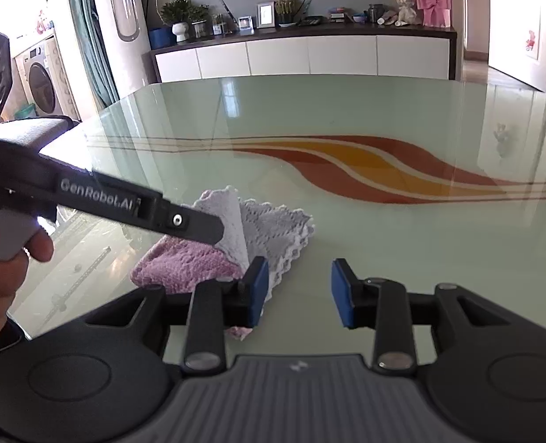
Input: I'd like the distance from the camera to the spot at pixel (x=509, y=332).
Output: About 5.8 cm.
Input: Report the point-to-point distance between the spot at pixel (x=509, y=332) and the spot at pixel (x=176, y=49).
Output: About 228.4 cm.
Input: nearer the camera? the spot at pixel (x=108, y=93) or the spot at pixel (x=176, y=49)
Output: The spot at pixel (x=176, y=49).
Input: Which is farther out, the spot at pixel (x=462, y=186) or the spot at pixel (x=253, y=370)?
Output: The spot at pixel (x=462, y=186).
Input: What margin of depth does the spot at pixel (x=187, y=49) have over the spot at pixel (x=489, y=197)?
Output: About 160.0 cm.
